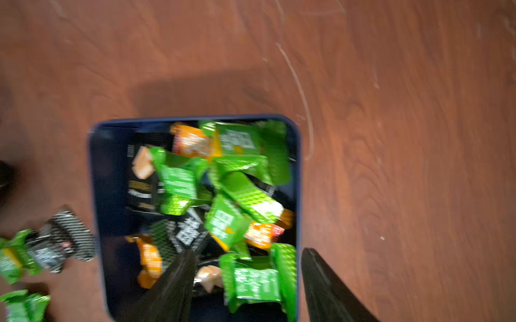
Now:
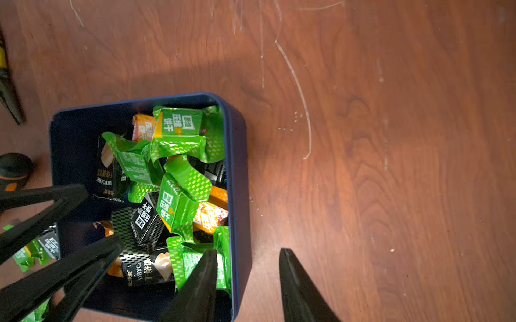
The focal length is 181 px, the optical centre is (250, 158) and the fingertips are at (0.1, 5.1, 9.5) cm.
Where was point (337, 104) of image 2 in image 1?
[337, 108]
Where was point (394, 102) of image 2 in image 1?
[387, 107]
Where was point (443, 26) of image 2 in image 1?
[431, 39]
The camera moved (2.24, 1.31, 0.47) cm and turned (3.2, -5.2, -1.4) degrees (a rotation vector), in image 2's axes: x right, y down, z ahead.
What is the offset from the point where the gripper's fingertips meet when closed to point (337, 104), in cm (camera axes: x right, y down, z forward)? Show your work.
In image 1: (337, 108)
Lens distortion: small
Without the rotation = (337, 108) rotated by (-3.2, 5.2, 1.4) degrees = (358, 119)
Shift in x = 358 - 337 = 21 px
Pixels from centre = 358 - 250 = 108 px
Depth = (focal length * move right - pixels from centre * move ahead) / shift = (181 * 2.24 - 108 * 0.47) / 21 = (405.44 - 50.76) / 21 = 354.68 / 21 = 16.9 cm
Right of the camera ≈ 8.2 cm
Down from the camera ≈ -4.7 cm
From the fingertips = (right, down, depth) - fingertips = (8.2, -4.7, 16.9) - (0.1, 5.1, 9.5) = (8.1, -9.8, 7.4) cm
If I closed now, would that point be between the fingertips? no
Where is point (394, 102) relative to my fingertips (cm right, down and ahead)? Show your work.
In image 1: (387, 107)
Lens distortion: small
Without the rotation = (387, 107) rotated by (-3.2, 5.2, 1.4) degrees = (414, 118)
Shift in x = 414 - 394 = 20 px
Pixels from centre = 414 - 250 = 164 px
Depth = (focal length * move right - pixels from centre * move ahead) / shift = (181 * 2.24 - 164 * 0.47) / 20 = (405.44 - 77.08) / 20 = 328.36 / 20 = 16.4 cm
Right of the camera ≈ 13.1 cm
Down from the camera ≈ -4.8 cm
From the fingertips = (right, down, depth) - fingertips = (13.1, -4.8, 16.4) - (0.1, 5.1, 9.5) = (13.0, -9.9, 6.9) cm
If I closed now, would that point be between the fingertips? no
